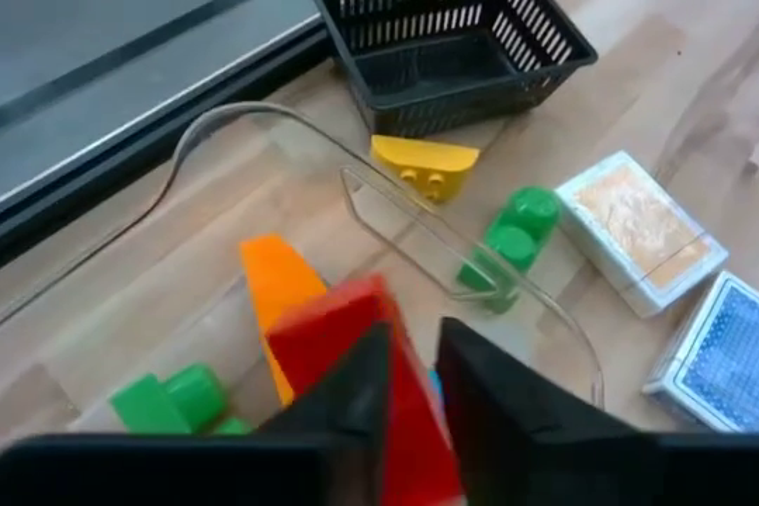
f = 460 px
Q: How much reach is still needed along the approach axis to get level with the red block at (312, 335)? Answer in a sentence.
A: Along the tool axis, the red block at (312, 335) sits beyond the tool tip by 1.1 centimetres.
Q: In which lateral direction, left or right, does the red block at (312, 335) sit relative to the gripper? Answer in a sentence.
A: Compared with the jaws, the red block at (312, 335) is off to the left.
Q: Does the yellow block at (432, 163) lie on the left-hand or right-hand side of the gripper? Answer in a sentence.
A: The yellow block at (432, 163) is positioned to the gripper's right.
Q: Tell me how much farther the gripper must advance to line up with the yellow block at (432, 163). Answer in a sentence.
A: The remaining forward travel before the fingers are even with the yellow block at (432, 163) is 16.6 centimetres.
